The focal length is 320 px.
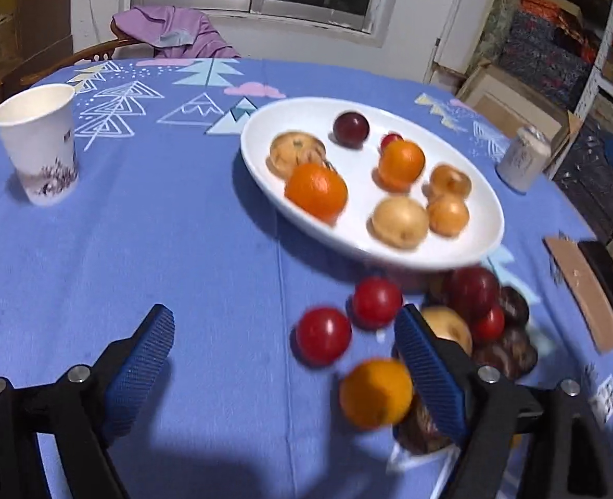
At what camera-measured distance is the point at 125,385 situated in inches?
2.81

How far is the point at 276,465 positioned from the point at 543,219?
1.450ft

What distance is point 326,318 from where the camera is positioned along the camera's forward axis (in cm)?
16.4

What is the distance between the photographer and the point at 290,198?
214mm

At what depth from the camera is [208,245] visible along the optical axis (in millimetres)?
214

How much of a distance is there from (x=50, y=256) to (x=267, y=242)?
160mm

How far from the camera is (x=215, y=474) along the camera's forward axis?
120 mm

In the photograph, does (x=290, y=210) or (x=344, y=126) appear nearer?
(x=290, y=210)

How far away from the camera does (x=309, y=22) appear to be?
1.152m

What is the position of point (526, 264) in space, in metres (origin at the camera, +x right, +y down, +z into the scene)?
(0.234, 0.021, 0.281)

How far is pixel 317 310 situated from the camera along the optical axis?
0.551 ft

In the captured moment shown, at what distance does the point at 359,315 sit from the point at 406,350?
8.2cm

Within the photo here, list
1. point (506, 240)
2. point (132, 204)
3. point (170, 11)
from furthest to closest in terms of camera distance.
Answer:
point (170, 11) → point (506, 240) → point (132, 204)

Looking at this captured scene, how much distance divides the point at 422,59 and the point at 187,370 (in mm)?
1654

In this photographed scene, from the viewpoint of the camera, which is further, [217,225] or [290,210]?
[217,225]

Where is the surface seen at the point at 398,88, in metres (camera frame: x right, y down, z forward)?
(0.188, -0.314, 0.560)

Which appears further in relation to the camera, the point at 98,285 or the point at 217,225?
the point at 217,225

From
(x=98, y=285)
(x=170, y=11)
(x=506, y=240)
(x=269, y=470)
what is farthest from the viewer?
(x=170, y=11)

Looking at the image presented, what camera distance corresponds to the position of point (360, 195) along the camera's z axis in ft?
0.919

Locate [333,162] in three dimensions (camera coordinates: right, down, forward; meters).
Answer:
(0.027, -0.085, 0.307)

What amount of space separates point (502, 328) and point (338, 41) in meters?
1.393

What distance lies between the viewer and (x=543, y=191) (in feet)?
1.383

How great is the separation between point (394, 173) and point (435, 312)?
0.470 feet
